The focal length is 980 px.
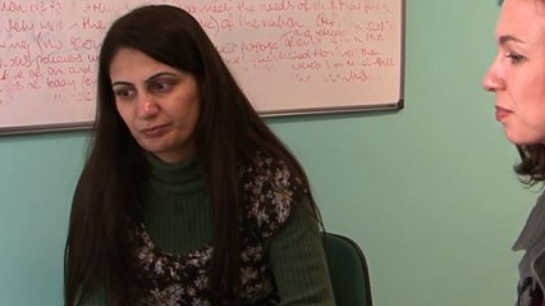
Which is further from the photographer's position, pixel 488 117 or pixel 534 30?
pixel 488 117

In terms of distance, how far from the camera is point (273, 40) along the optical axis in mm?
2596

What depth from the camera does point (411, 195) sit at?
9.76 feet

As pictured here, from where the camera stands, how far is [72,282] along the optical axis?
190 cm

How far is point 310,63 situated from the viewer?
2.68 meters

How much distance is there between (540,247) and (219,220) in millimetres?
699

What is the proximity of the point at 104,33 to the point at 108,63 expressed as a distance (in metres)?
0.38

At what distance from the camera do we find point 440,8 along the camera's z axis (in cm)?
300

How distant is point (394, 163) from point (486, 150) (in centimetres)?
43

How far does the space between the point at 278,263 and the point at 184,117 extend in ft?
1.08

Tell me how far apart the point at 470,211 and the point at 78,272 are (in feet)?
5.34

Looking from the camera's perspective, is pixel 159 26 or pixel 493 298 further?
pixel 493 298

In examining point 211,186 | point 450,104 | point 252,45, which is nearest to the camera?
point 211,186

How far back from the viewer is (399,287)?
297 centimetres

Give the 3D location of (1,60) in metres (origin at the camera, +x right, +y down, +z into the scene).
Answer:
(-0.57, -0.19, 2.14)

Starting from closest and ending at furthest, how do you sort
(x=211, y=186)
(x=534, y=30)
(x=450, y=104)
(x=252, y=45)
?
(x=534, y=30) → (x=211, y=186) → (x=252, y=45) → (x=450, y=104)

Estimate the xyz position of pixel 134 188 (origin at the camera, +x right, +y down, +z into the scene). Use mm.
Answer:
(-266, 70, 1941)

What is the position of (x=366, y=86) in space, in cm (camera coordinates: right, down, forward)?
(27, -19, 282)

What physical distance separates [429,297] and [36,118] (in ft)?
4.67

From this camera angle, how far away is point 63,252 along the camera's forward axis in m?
2.26

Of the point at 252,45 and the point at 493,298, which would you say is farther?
the point at 493,298

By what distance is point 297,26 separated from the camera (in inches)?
104

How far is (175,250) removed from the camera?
1.88 meters
